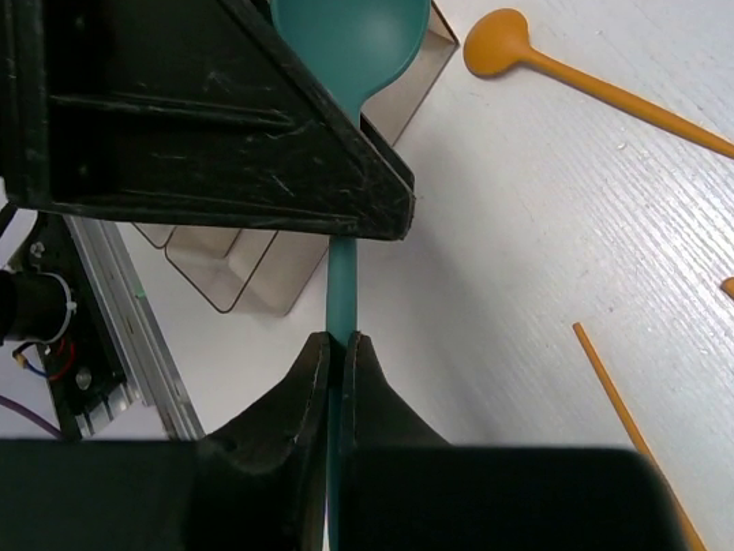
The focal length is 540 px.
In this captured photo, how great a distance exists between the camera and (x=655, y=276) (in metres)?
0.277

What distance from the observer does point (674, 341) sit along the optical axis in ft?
0.882

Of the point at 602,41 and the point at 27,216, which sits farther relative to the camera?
the point at 27,216

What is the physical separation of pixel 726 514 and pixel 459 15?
320mm

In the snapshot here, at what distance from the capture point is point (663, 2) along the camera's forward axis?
29.0 cm

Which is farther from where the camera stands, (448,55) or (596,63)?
(448,55)

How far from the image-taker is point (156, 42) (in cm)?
11.7

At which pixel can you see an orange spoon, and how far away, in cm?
(502, 45), 32.4 cm

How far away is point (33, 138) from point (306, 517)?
0.319ft

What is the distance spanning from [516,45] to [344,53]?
217 millimetres

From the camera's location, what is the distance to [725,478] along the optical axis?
25.2 cm

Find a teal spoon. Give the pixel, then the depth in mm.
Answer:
[349,14], 141 mm

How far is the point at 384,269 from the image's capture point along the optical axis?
0.354 metres

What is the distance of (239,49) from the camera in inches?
4.63

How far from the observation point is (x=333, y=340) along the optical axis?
137mm

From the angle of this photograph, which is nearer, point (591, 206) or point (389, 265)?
point (591, 206)

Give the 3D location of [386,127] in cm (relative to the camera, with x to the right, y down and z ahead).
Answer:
(1.3, -10.0, 36.4)

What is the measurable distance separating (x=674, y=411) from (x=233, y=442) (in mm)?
262

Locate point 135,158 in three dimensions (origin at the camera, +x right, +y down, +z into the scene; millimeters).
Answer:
(-54, -27, 125)
